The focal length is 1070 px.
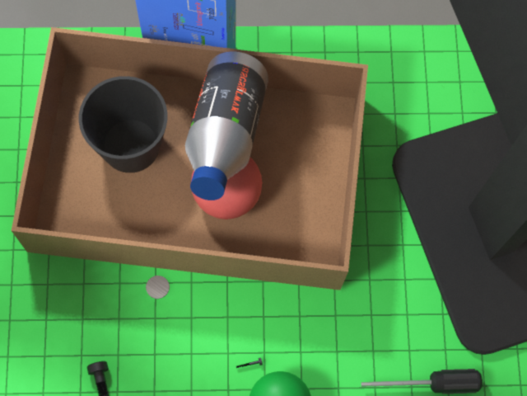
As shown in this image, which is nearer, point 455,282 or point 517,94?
point 517,94

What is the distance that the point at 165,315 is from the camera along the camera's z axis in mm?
1006

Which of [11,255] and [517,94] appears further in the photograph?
[11,255]

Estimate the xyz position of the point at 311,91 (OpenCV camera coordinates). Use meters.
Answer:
(0.048, -0.106, 1.069)

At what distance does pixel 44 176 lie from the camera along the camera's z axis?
1040mm

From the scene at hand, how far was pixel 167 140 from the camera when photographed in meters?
1.05

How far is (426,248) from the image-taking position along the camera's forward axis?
1022mm

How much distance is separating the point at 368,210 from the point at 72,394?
1.077ft

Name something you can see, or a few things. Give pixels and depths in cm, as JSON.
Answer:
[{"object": "cup", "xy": [124, 122], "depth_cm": 105.5}, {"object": "screwdriver", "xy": [442, 381], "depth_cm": 97.3}]

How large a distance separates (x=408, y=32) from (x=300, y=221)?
9.14 inches

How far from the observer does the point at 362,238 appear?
1033 millimetres

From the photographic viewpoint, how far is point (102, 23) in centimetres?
197.1

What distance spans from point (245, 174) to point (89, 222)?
6.45 inches

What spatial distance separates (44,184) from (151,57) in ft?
0.53

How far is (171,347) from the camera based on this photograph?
997mm

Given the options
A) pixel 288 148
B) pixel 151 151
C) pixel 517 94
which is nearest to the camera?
pixel 517 94

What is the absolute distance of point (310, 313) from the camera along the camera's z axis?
101.0cm

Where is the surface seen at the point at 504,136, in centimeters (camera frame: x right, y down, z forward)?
(23.7, -6.0, 105.7)
